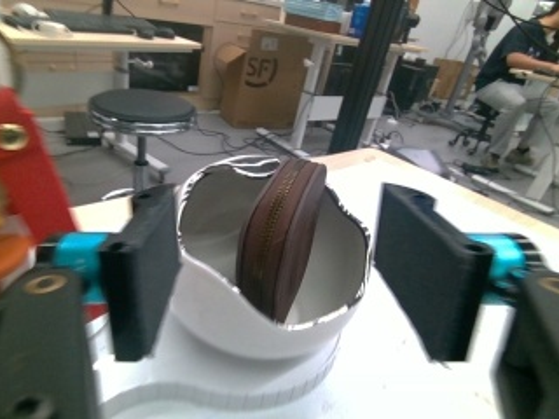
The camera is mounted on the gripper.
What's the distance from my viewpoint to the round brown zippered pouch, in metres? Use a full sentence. Along the camera's viewing axis, the round brown zippered pouch is 0.194m out.
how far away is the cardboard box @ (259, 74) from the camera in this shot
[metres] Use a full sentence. The cardboard box @ (259, 74) is at a depth of 2.507m.
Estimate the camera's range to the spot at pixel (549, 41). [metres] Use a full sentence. The camera is separated from the spot at pixel (549, 41) by 3.017m.
